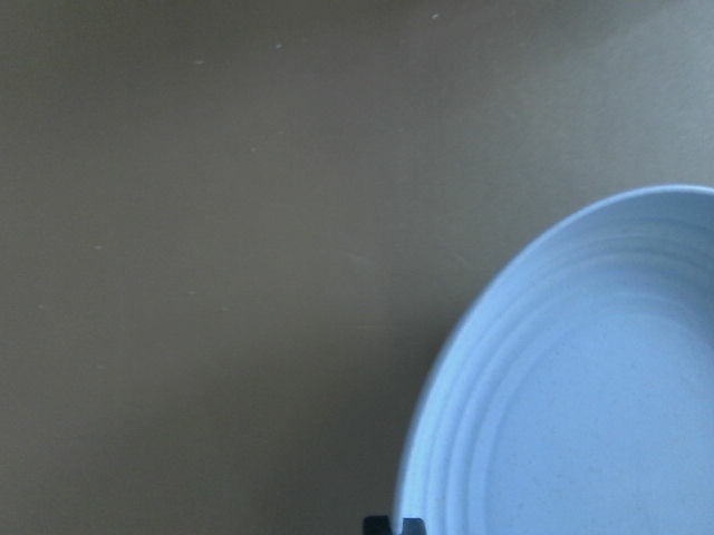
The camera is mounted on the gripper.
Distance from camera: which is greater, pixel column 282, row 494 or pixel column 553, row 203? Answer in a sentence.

Between pixel column 282, row 494 and pixel column 553, row 203, the one lying at greater depth is pixel column 553, row 203.

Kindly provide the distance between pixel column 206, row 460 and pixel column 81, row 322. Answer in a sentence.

The 3D distance between pixel column 206, row 460 and pixel column 81, row 322 comes to 71 millimeters.

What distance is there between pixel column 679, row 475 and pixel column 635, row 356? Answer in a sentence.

distance from pixel column 679, row 475 to pixel column 635, row 356 is roughly 50 millimeters

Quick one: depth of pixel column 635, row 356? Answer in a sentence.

The range from the camera to pixel column 635, row 356 is 201 millimeters.

